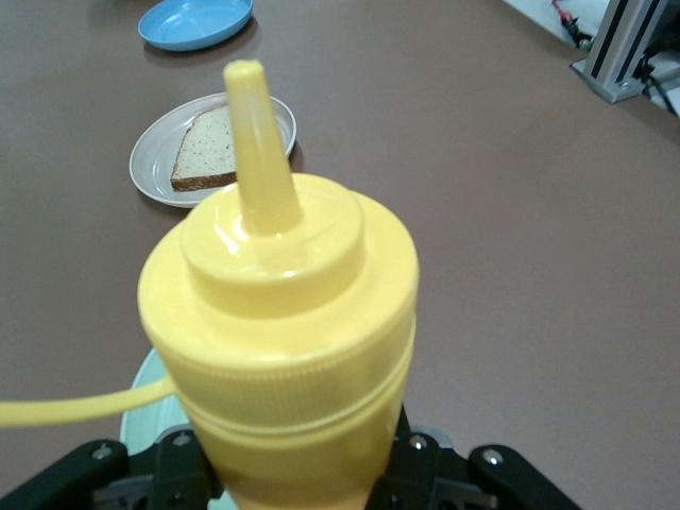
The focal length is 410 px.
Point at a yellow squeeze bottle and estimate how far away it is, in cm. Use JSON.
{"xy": [277, 296], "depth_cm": 6.8}
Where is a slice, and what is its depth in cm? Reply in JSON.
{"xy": [206, 162], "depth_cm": 46.8}
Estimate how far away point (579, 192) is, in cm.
40.1
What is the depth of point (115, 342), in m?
0.365
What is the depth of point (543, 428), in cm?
28.3
